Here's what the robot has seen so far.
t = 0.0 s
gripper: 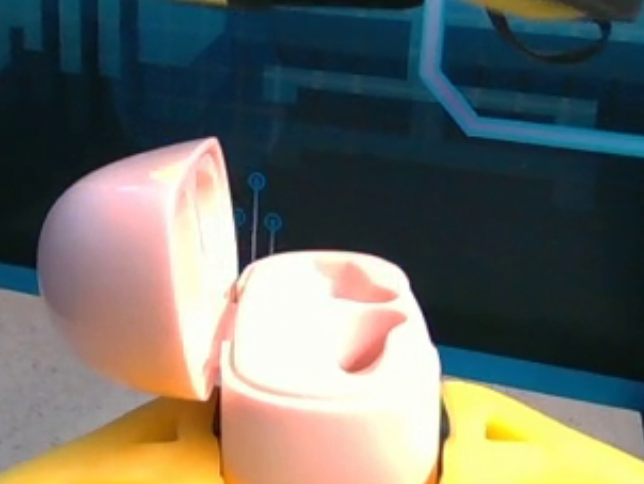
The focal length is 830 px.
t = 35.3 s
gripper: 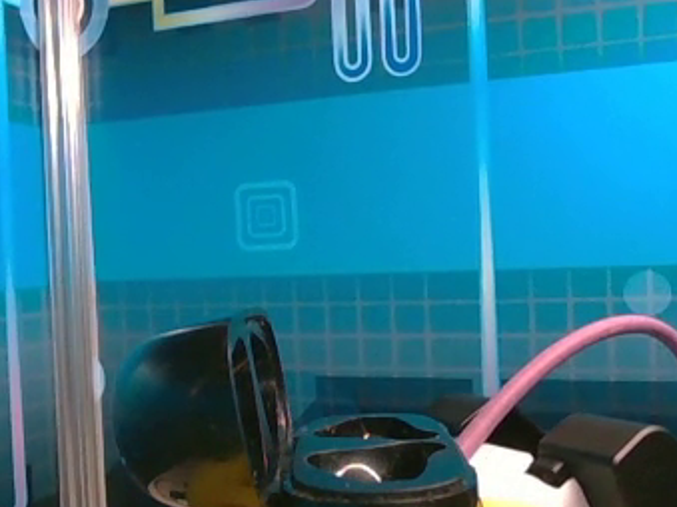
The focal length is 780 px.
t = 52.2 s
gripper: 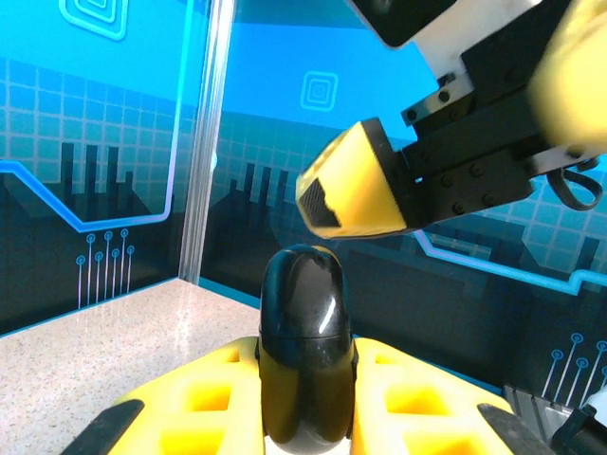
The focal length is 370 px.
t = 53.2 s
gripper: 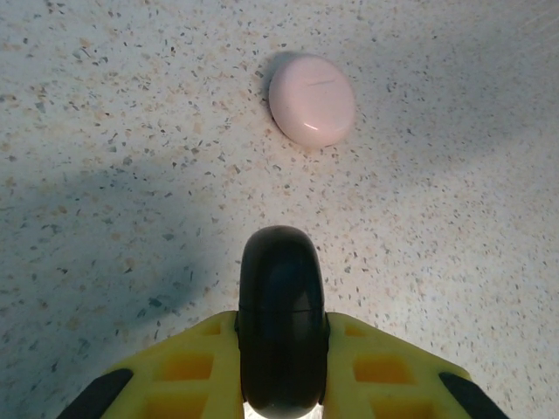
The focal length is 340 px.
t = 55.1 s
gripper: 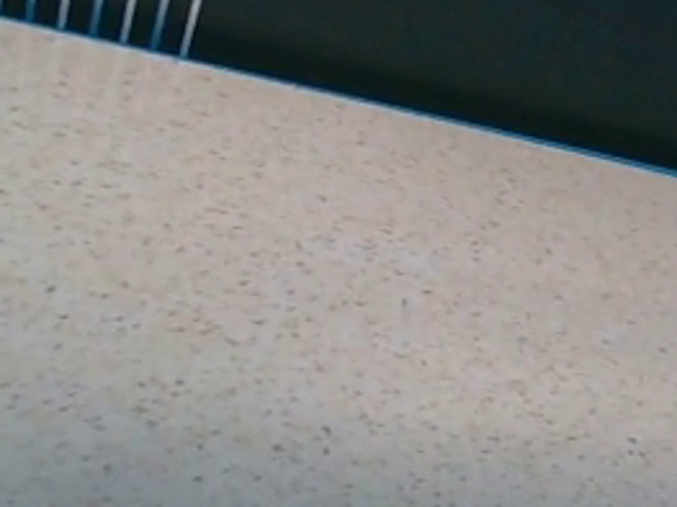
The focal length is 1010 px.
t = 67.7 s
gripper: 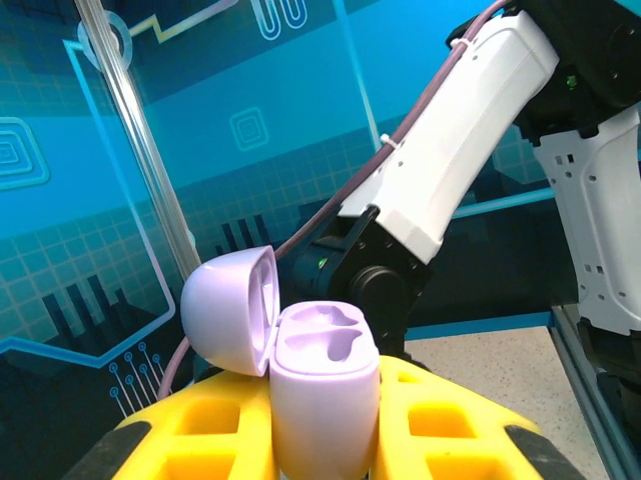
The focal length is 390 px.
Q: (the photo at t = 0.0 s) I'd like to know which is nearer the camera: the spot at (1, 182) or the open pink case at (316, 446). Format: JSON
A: {"value": "open pink case at (316, 446)"}
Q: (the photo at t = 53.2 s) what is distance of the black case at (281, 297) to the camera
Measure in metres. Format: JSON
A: {"value_m": 0.076}
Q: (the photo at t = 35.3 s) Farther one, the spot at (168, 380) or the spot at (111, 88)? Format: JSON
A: {"value": "spot at (111, 88)"}
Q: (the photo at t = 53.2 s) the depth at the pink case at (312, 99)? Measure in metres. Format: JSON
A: {"value_m": 0.168}
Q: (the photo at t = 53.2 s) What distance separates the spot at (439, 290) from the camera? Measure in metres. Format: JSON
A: {"value_m": 0.210}
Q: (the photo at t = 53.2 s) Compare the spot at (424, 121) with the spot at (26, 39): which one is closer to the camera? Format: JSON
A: {"value": "spot at (26, 39)"}
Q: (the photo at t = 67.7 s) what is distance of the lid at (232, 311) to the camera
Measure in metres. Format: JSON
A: {"value_m": 0.066}
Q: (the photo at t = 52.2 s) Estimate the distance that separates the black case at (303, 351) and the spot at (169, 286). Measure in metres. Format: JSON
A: {"value_m": 0.825}
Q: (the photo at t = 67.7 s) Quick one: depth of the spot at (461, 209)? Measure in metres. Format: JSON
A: {"value_m": 0.701}
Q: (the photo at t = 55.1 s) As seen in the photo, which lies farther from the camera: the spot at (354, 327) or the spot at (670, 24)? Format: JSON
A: {"value": "spot at (670, 24)"}
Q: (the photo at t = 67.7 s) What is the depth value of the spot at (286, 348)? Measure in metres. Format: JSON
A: {"value_m": 0.070}
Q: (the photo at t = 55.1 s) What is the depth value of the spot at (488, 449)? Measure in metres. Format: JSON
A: {"value_m": 0.474}
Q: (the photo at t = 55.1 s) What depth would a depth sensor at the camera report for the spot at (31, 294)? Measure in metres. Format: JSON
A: {"value_m": 0.455}
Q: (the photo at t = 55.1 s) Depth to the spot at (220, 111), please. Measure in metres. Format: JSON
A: {"value_m": 0.598}
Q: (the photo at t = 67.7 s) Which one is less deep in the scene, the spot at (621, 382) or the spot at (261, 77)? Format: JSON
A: {"value": "spot at (621, 382)"}
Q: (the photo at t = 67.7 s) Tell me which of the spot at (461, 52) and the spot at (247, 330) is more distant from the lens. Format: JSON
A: {"value": "spot at (461, 52)"}
